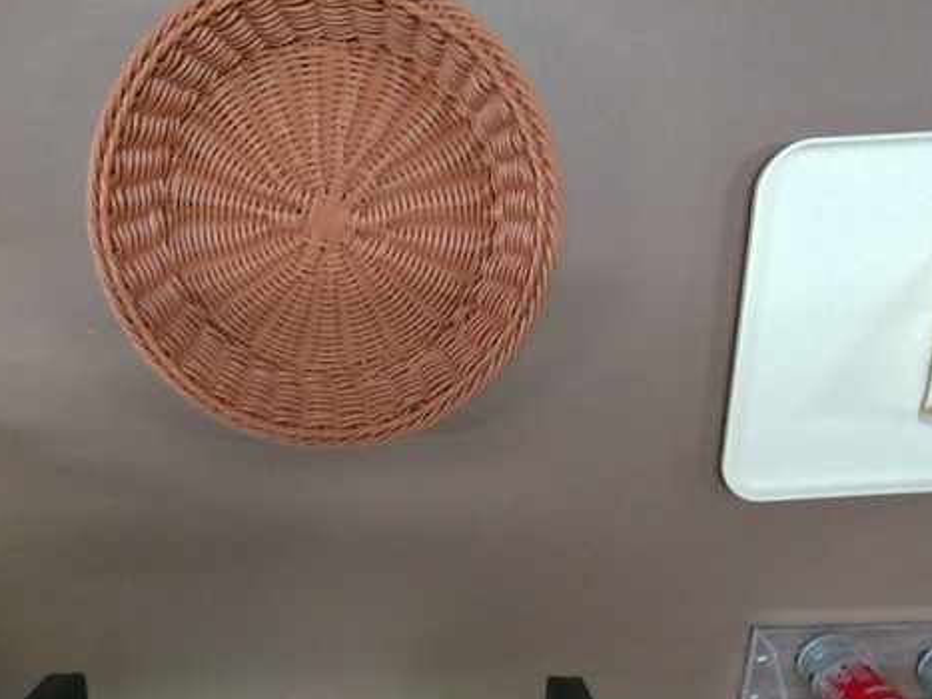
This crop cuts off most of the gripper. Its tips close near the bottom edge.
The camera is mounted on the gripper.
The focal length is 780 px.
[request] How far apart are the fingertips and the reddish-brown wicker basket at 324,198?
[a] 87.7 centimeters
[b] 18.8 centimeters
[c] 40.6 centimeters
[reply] c
